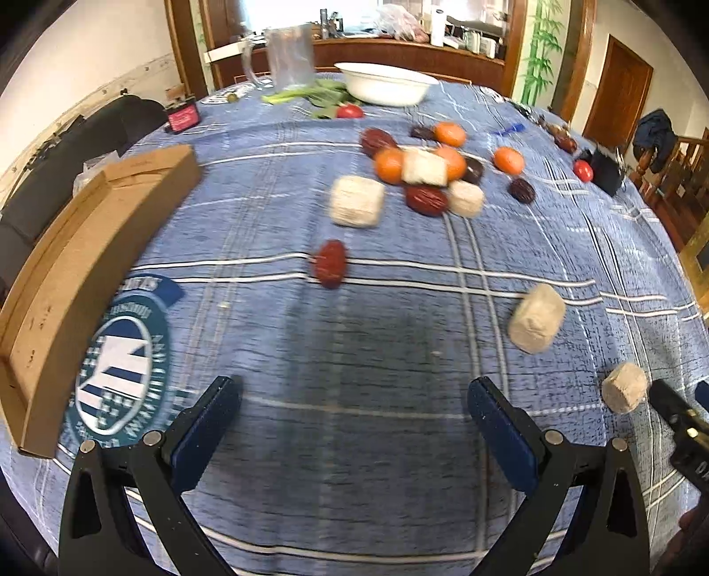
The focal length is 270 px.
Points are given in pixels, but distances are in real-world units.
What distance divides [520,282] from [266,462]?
0.569 feet

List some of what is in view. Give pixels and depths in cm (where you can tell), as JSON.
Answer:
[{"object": "blue plaid tablecloth", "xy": [399, 337], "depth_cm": 13.4}, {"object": "clear plastic jug", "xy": [288, 56]}, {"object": "white basin", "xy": [384, 84], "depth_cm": 27.6}]

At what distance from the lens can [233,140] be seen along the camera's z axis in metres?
0.264

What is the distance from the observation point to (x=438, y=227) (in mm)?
178

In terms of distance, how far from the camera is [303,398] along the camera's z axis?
117 millimetres

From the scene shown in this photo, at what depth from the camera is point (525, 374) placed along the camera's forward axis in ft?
0.389

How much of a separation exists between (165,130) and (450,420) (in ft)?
1.836

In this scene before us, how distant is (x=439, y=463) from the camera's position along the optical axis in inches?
3.89

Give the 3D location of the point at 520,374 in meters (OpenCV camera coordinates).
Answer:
(0.088, 0.040, 0.119)

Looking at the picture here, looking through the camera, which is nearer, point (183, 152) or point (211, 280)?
point (211, 280)

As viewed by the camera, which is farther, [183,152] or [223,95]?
[223,95]

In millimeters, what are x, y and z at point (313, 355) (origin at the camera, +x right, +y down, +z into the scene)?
(-19, 28, 129)

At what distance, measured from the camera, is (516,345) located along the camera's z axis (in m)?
0.128

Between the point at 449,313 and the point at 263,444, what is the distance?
0.114 meters

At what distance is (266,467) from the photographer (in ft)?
0.321

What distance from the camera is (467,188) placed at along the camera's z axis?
180 millimetres

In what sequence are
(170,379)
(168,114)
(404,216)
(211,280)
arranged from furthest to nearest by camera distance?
(168,114) > (404,216) > (211,280) > (170,379)

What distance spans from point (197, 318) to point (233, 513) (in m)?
0.108
